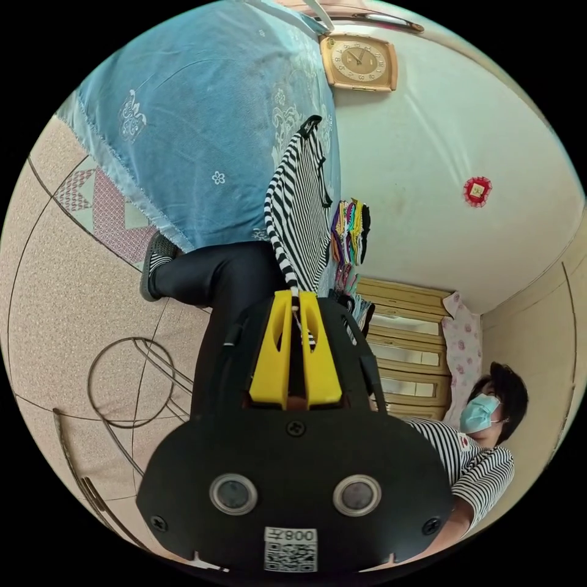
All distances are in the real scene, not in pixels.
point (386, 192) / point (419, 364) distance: 2.17 meters
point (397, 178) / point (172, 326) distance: 1.91 meters
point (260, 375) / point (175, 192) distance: 0.44 meters
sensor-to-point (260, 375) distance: 0.07 meters
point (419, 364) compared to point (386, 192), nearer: point (386, 192)
